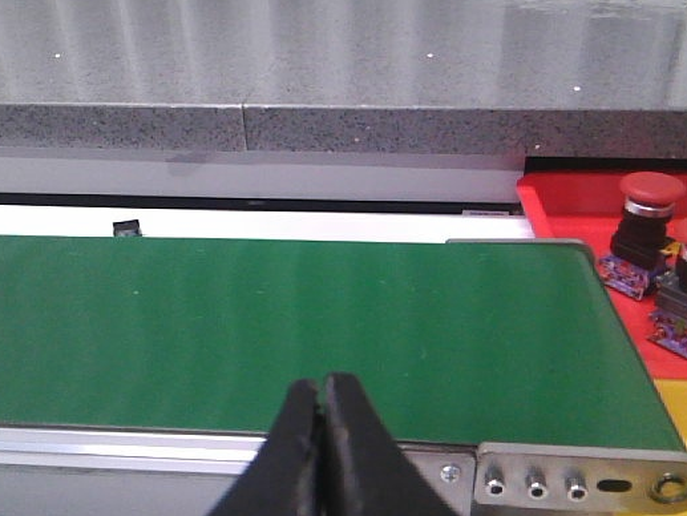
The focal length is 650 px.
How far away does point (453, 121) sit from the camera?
50.0 cm

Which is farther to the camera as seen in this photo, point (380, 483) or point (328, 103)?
point (328, 103)

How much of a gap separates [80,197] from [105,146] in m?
0.07

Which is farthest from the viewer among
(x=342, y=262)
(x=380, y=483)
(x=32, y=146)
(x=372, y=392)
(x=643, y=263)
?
(x=32, y=146)

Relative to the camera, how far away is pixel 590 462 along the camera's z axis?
0.24 meters

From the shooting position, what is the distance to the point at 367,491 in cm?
7.8

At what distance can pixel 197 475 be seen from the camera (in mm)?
257

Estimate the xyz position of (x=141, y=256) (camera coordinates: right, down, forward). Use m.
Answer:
(-0.113, -0.001, 0.363)

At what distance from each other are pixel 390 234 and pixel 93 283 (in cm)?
25.2

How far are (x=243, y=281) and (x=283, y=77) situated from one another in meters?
0.29

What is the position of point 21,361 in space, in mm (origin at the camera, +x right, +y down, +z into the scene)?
(-143, 46, 289)

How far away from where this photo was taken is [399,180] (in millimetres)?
547

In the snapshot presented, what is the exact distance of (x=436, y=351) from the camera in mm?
291

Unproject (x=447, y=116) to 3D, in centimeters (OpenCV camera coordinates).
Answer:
(7.8, -10.7, 49.8)

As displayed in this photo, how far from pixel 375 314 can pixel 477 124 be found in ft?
0.79

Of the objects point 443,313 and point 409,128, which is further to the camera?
point 409,128

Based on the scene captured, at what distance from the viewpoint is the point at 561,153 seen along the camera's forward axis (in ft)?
1.66

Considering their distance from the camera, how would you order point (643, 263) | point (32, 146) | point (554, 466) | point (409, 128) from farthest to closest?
point (32, 146), point (409, 128), point (643, 263), point (554, 466)

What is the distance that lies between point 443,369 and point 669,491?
9.1 cm

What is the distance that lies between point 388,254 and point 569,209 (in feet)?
0.78

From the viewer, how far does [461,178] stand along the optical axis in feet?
1.78

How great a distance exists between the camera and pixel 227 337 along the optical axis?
0.30 metres
